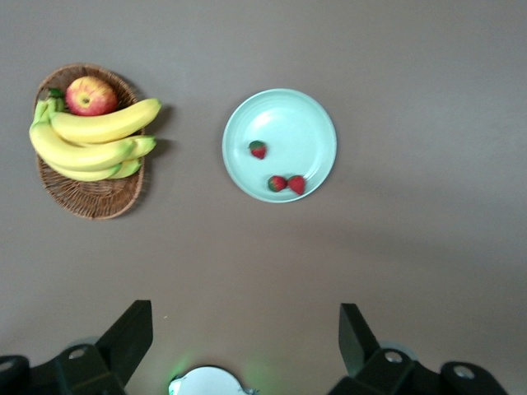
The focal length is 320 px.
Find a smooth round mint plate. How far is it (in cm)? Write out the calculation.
Pixel: (295, 127)
Endpoints: (222, 146), (336, 146)
Apparent size = 336 − 222 = 114 px
Physical size ≈ 20.1 cm
Distance from the camera = focal length × physical size ÷ apparent size = 320 × 20.1 ÷ 114 = 56.4 cm
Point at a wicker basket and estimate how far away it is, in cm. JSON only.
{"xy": [103, 199], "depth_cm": 62.3}
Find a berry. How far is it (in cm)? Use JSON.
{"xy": [297, 181], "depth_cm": 57.0}
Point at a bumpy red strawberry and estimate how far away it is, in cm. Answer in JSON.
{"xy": [257, 147], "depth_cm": 55.8}
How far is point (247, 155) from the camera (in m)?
0.587
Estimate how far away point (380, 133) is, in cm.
57.0
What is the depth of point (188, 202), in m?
0.624
